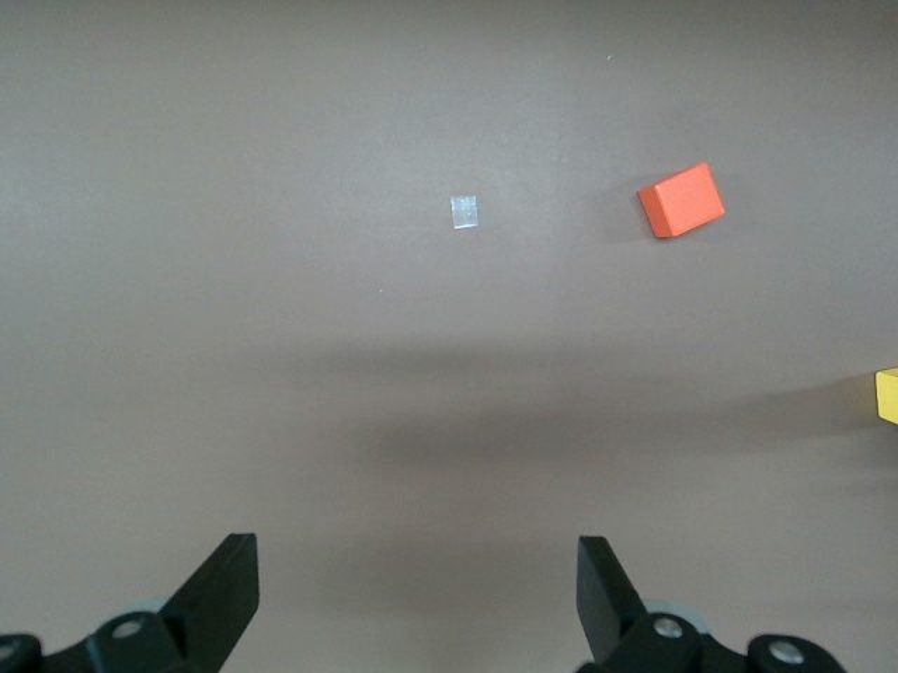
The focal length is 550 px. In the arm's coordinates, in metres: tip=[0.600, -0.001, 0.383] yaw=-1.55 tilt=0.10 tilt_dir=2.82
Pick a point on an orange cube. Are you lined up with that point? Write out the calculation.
Orange cube: pixel (684, 202)
Spot straight below the gripper: (456, 332)
Offset right in the image ≈ 0.204 m
Offset up in the image ≈ 0.120 m
Image right, in the arm's axes = (cos(yaw), sin(yaw)) = (cos(-1.55), sin(-1.55)) = (0.021, -1.000)
Image up, in the arm's axes = (-sin(yaw), cos(yaw)) = (1.000, 0.021)
Move = offset right × image right + offset up × image up = 0.204 × (0.021, -1.000) + 0.120 × (1.000, 0.021) = (0.124, -0.201) m
Target = tip + move = (0.600, -0.001) + (0.124, -0.201) = (0.724, -0.202) m
Distance to move = √(0.124² + (-0.201)²) = 0.236 m
Lined up (within 0.02 m)? 0.236 ≥ 0.02, so no
